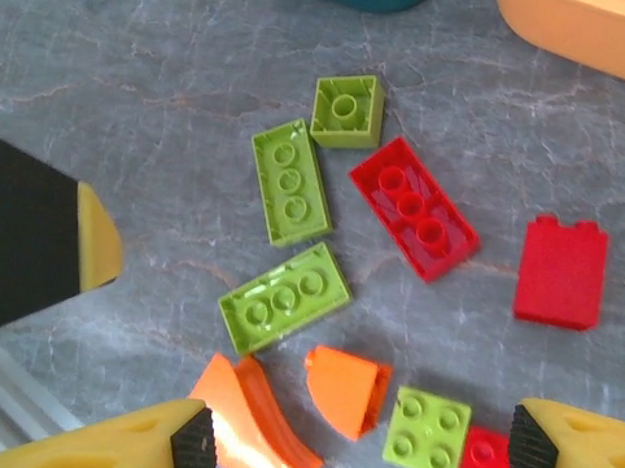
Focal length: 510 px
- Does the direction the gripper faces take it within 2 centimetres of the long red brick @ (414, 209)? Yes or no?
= No
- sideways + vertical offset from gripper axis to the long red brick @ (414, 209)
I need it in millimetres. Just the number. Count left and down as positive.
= (-26, 24)
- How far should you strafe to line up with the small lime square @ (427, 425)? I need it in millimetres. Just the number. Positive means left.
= -28
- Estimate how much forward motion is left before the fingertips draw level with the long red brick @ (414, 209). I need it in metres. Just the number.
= 0.153
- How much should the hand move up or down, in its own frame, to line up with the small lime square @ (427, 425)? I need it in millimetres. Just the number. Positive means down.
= 94
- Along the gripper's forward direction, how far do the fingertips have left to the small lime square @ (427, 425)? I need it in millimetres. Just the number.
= 87
